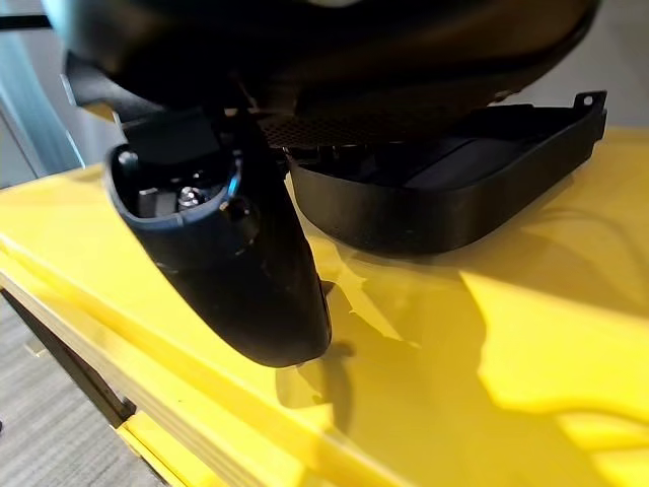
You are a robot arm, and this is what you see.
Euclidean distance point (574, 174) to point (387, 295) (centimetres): 19.7
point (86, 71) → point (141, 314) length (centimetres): 11.0
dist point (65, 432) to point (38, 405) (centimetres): 14.6
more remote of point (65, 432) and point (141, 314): point (65, 432)
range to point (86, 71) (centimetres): 5.3
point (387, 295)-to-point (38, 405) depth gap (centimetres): 76.5
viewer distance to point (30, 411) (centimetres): 89.4
